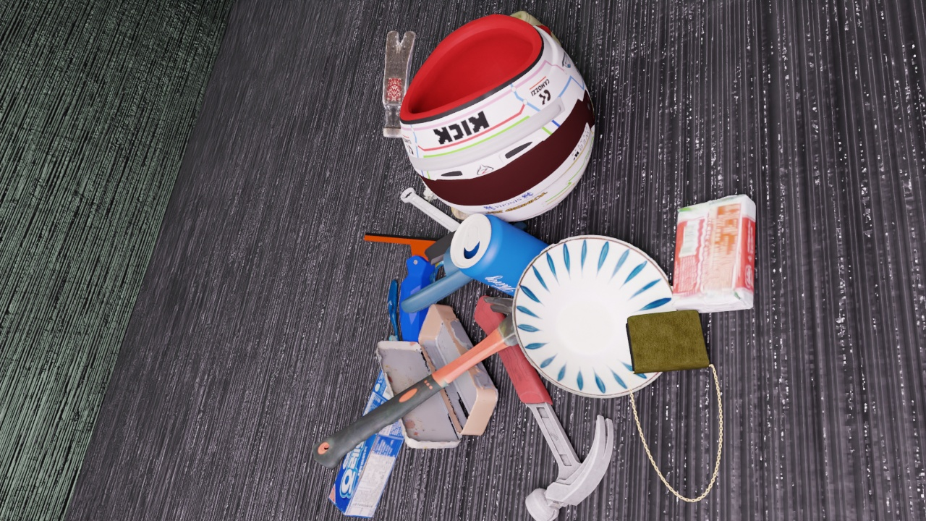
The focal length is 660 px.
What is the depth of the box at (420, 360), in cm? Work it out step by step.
Edge pixels: (423, 322), (483, 433)
Actual span parallel to the image plane ≈ 17.1 cm
Span in the image = √((483 - 423)² + (433 - 322)²) = 126 px
Distance = focal length · actual span / span in the image = 660 · 17.1 / 126 = 89.6 cm
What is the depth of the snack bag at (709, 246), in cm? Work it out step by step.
Edge pixels: (714, 199), (713, 312)
Actual span parallel to the image plane ≈ 11.5 cm
Span in the image = √((714 - 713)² + (312 - 199)²) = 113 px
Distance = focal length · actual span / span in the image = 660 · 11.5 / 113 = 67.2 cm
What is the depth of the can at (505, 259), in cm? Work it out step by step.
Edge pixels: (455, 231), (524, 269)
Actual span parallel to the image plane ≈ 9.8 cm
Span in the image = √((524 - 455)² + (269 - 231)²) = 79 px
Distance = focal length · actual span / span in the image = 660 · 9.8 / 79 = 81.9 cm
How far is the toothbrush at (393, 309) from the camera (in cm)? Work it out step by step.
Edge pixels: (392, 279), (394, 338)
Actual span parallel to the image plane ≈ 9.9 cm
Span in the image = √((394 - 392)² + (338 - 279)²) = 59 px
Distance = focal length · actual span / span in the image = 660 · 9.9 / 59 = 110.7 cm
